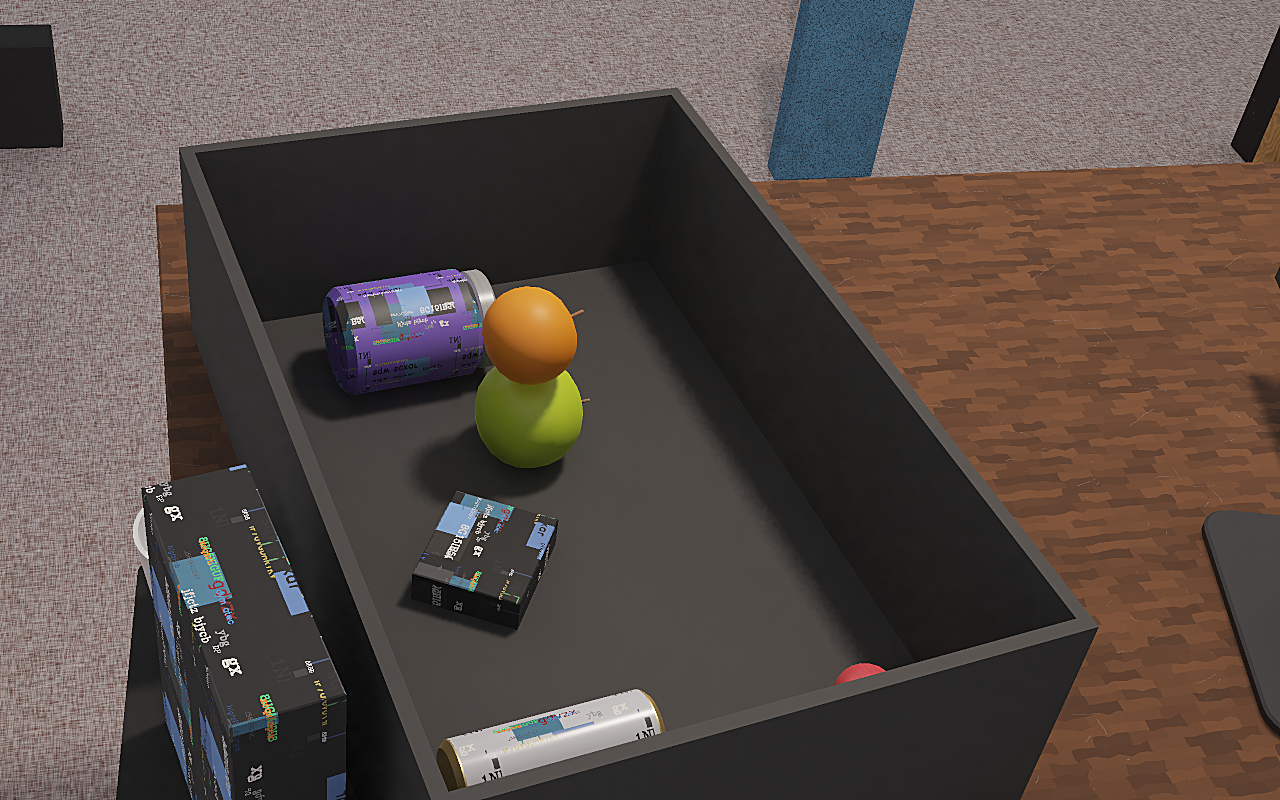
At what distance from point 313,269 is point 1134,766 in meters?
0.713

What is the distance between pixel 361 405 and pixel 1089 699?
57.3 cm

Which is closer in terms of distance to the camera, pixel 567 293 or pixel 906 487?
pixel 906 487

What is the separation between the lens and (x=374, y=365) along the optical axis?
1244 mm

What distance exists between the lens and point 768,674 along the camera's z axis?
3.708 ft

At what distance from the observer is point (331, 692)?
82.4 cm

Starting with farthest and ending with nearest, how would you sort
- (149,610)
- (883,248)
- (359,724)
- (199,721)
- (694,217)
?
(883,248), (694,217), (149,610), (359,724), (199,721)

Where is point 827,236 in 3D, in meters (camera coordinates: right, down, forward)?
(0.171, -0.149, 1.531)

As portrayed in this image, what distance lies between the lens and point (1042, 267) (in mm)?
1535

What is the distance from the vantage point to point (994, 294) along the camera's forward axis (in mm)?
1494

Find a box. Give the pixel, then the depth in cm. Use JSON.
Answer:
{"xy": [239, 648], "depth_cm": 83.7}

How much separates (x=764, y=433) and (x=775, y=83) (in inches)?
92.63

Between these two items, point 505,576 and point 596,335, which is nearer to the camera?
point 505,576

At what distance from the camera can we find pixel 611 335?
1.381 m

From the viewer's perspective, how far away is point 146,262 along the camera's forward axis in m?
2.846

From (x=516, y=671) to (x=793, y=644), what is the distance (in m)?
0.193

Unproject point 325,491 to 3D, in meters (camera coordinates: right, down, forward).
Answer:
(-0.183, 0.053, 0.976)

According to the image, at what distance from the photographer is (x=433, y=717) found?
107.0 centimetres
